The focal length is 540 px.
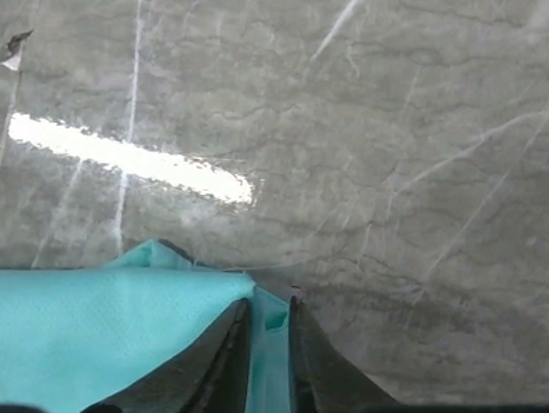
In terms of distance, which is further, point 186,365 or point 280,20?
point 280,20

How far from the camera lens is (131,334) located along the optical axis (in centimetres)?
16.0

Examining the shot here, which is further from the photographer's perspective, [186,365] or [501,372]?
[501,372]

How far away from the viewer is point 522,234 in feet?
0.58

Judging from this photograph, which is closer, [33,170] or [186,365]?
[186,365]

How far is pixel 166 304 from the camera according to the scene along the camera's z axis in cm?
15.8

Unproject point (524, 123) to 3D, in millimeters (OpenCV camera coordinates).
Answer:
(82, -27, 177)

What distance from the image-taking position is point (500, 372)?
0.18m

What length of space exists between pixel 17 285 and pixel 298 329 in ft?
0.33

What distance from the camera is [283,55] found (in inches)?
7.33

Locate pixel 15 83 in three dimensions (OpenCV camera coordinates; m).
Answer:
(-0.092, -0.043, 0.197)

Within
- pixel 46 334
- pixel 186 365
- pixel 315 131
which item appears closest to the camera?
pixel 186 365

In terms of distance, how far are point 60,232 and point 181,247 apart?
45 mm

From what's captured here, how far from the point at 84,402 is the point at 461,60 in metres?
0.16

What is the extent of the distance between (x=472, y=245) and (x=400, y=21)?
0.255 feet

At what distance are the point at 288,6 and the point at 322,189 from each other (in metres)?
0.06

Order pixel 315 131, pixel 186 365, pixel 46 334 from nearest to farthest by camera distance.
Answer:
1. pixel 186 365
2. pixel 46 334
3. pixel 315 131

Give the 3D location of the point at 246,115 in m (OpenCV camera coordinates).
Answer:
(-0.010, -0.031, 0.188)

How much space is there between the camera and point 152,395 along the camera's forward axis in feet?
0.27

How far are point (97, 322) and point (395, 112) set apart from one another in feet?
0.38

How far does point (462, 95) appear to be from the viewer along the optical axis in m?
0.18

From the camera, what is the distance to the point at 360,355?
0.605 feet

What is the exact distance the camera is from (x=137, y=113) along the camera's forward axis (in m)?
0.19
